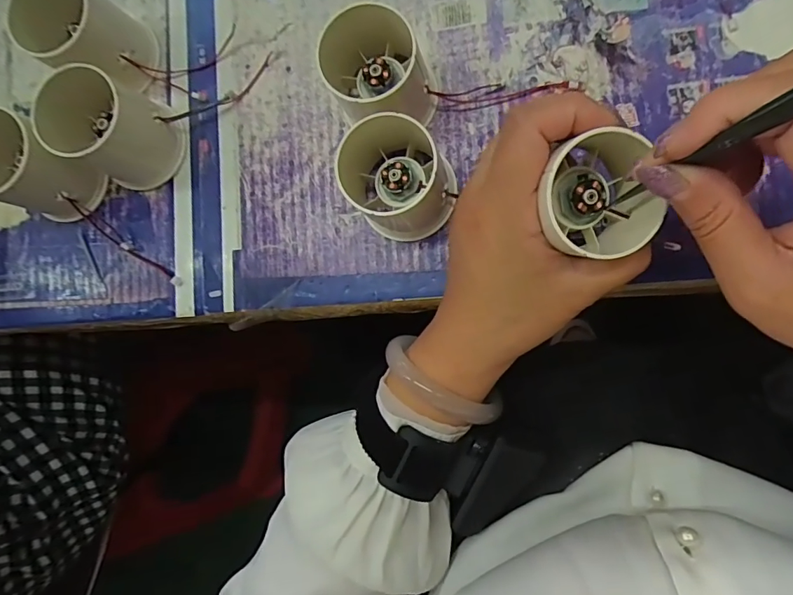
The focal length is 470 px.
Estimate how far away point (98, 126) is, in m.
0.247
